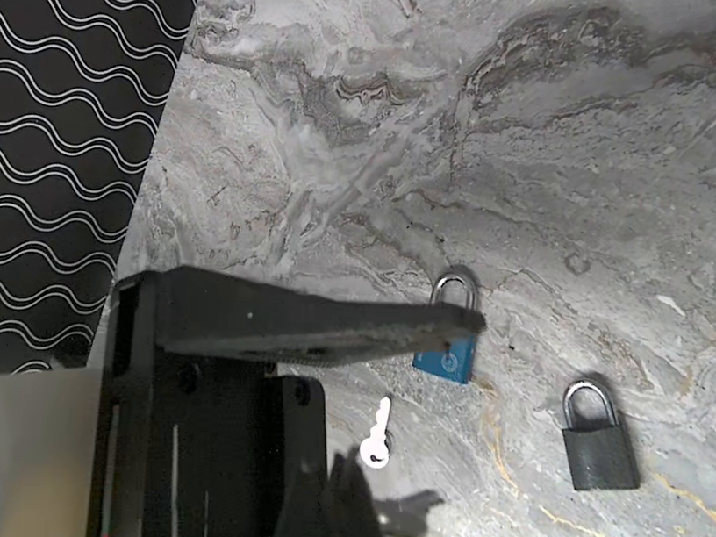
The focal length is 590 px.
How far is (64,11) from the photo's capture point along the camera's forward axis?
22.82 inches

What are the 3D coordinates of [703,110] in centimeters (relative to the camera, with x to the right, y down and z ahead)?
(18.8, -8.3, 32.2)

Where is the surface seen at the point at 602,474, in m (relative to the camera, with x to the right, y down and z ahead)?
(0.123, 0.094, 0.328)

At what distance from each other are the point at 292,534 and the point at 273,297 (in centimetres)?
7.1

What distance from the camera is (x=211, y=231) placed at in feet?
1.82

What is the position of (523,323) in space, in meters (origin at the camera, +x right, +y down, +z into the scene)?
(0.098, 0.028, 0.372)

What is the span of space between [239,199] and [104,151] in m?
0.23

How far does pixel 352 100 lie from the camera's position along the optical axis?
46.9 cm

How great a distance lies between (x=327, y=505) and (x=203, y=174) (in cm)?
52.2

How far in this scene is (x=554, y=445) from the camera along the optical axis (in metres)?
0.36

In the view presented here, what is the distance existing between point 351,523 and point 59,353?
0.70 metres

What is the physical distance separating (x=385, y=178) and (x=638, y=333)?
194 mm

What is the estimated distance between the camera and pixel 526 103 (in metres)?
0.38

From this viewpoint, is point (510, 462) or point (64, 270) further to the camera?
point (64, 270)

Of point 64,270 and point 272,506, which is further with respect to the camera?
point 64,270

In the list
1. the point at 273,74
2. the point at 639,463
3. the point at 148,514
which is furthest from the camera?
the point at 273,74

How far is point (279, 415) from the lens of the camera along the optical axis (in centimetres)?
19.0

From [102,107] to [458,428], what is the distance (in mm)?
508

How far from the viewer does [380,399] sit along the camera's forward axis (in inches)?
16.72

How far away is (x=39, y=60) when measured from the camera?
57.5cm

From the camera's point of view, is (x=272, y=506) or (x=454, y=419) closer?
(x=272, y=506)

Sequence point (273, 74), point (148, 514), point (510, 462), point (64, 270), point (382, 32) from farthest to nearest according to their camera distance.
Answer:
point (64, 270) → point (273, 74) → point (382, 32) → point (510, 462) → point (148, 514)

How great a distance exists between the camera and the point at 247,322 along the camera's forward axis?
147 millimetres
